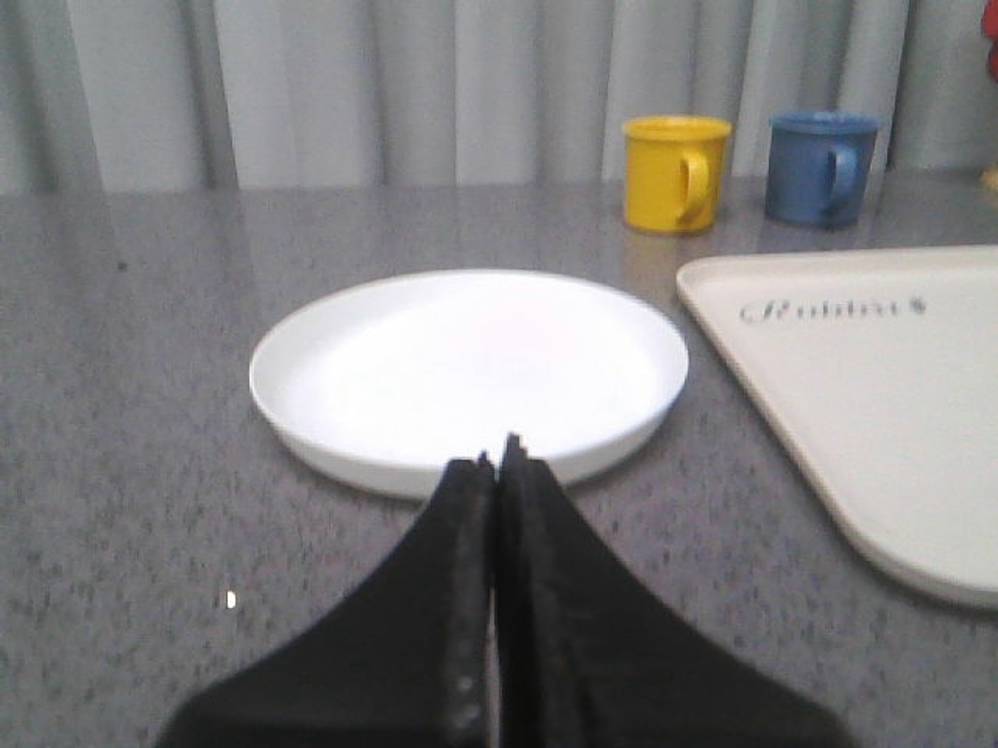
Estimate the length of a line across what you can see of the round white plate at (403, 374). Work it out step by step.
Real span ~ 17.7 cm
Edges: (256, 403), (686, 357)
Span in pixels = sqrt((686 - 256)**2 + (403 - 357)**2) = 432 px
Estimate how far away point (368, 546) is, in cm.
24.7
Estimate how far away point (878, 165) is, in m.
0.73
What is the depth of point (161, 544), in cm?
24.9
